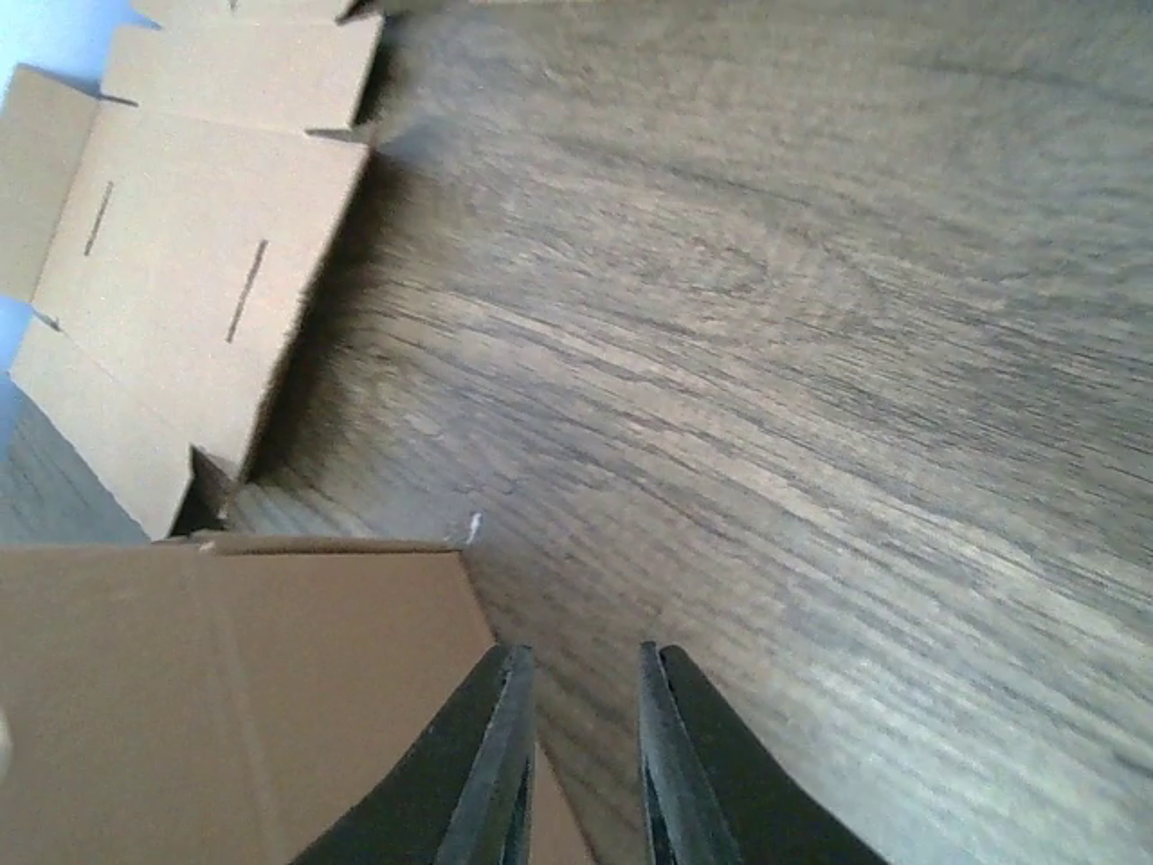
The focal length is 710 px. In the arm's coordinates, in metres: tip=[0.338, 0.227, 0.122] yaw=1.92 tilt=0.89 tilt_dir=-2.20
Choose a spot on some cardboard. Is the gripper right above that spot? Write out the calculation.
Cardboard: pixel (206, 698)
Going straight down, the gripper lands at: (818, 656)
Offset right in the image ≈ -0.109 m
Offset up in the image ≈ -0.009 m
Image right, in the arm's axes = (cos(yaw), sin(yaw)) = (cos(1.92), sin(1.92)) = (-0.342, 0.940)
Image up, in the arm's axes = (-sin(yaw), cos(yaw)) = (-0.940, -0.342)
Move = offset right × image right + offset up × image up = -0.109 × (-0.342, 0.940) + (-0.009) × (-0.940, -0.342) = (0.046, -0.099) m
Goal = tip + move = (0.338, 0.227) + (0.046, -0.099) = (0.384, 0.128) m
Distance to move = √(0.046² + (-0.099)²) = 0.109 m
Lined up (within 0.02 m)? 0.109 ≥ 0.02, so no
